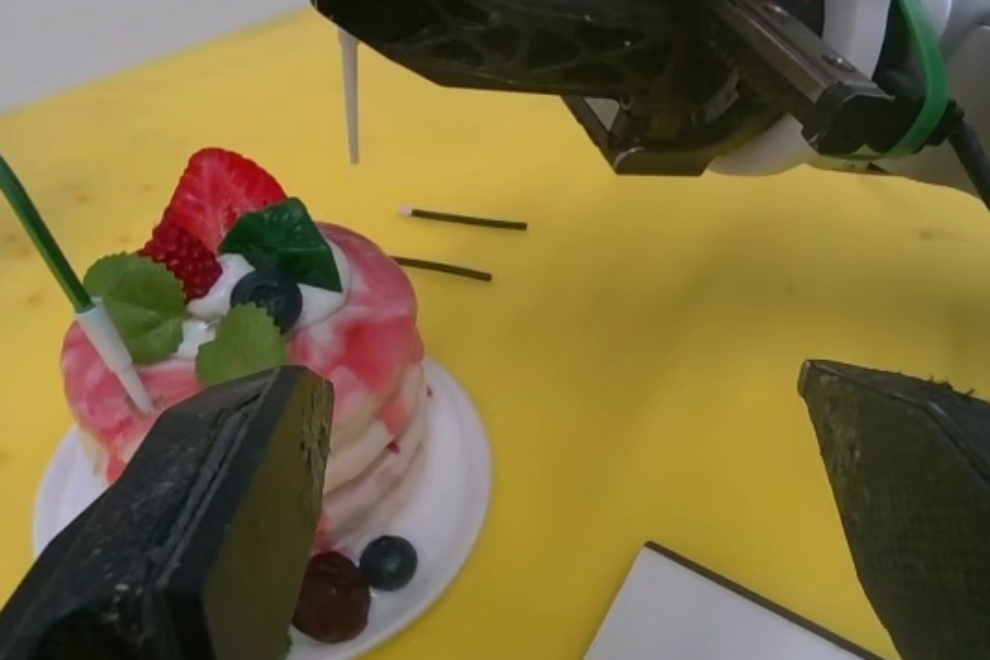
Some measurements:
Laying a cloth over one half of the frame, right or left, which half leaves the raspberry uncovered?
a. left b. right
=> b.
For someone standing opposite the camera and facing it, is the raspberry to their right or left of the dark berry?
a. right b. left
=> a.
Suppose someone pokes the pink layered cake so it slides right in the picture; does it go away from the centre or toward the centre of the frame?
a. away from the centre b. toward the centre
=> b.
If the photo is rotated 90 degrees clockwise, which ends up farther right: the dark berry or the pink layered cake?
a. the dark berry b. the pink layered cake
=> b.
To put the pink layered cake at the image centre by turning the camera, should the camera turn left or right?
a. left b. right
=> a.
